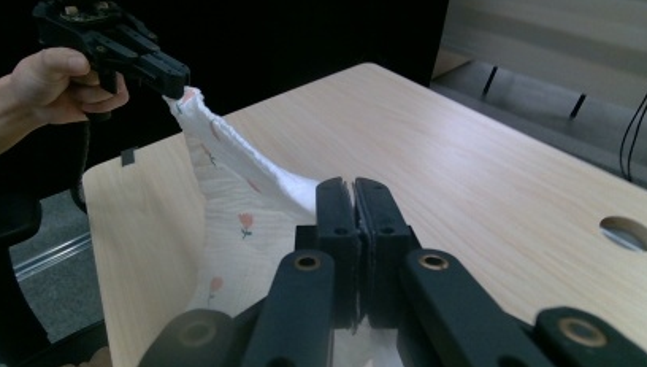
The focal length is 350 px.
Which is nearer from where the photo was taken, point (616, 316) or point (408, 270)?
point (408, 270)

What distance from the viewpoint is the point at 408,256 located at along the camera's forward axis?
72 millimetres

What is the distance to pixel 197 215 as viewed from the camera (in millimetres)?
458

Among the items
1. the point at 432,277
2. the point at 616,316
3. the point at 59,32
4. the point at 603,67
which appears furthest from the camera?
the point at 603,67

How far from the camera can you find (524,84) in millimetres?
1996

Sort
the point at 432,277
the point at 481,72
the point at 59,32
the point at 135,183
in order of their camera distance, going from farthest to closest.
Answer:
the point at 481,72
the point at 135,183
the point at 59,32
the point at 432,277

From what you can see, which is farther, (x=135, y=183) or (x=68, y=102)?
(x=135, y=183)

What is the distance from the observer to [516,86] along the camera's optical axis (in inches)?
78.52

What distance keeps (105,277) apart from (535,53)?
1649 millimetres

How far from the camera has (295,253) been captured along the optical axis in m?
0.07

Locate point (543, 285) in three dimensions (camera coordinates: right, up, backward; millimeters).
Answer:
(218, -101, -343)

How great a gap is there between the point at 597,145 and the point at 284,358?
1.97 metres

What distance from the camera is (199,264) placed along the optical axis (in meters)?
0.40

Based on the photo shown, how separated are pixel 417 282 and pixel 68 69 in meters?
0.33

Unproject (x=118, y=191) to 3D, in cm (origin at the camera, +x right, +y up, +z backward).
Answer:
(-30.8, -1.2, -50.9)

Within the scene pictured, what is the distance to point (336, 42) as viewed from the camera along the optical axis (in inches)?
49.14

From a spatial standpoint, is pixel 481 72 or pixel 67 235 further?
pixel 481 72

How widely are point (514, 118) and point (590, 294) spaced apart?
1.67m

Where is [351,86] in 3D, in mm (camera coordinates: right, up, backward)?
(55, 192, -687)

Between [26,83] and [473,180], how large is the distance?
500mm

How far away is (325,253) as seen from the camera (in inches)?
2.86

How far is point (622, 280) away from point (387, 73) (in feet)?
1.71

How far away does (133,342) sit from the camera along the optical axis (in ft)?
1.09
